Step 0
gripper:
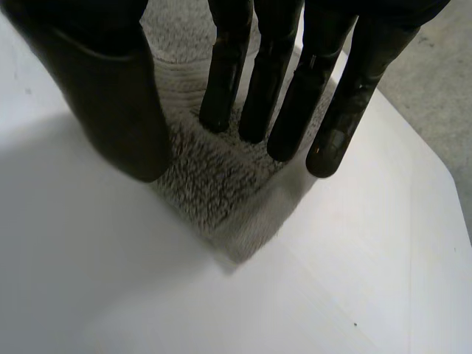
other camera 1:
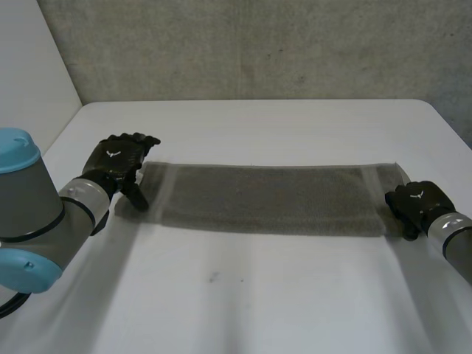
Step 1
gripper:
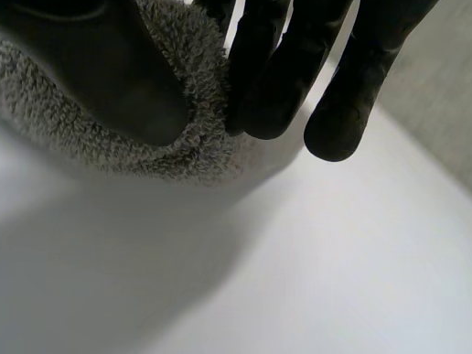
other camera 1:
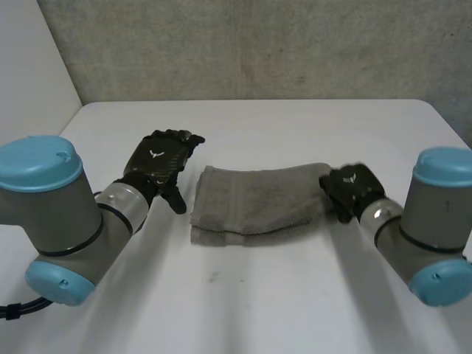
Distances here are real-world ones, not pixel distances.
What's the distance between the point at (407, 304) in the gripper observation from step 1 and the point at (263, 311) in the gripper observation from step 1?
roughly 12.1 cm
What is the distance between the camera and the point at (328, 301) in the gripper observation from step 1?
roughly 19.5 cm
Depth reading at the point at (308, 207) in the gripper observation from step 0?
roughly 18.2 cm
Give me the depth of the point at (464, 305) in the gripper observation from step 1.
roughly 28.4 cm
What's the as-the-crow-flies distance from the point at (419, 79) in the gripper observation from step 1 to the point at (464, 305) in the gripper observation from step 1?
roughly 39.5 cm
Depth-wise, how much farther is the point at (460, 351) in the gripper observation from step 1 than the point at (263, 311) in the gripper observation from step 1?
roughly 7.1 cm
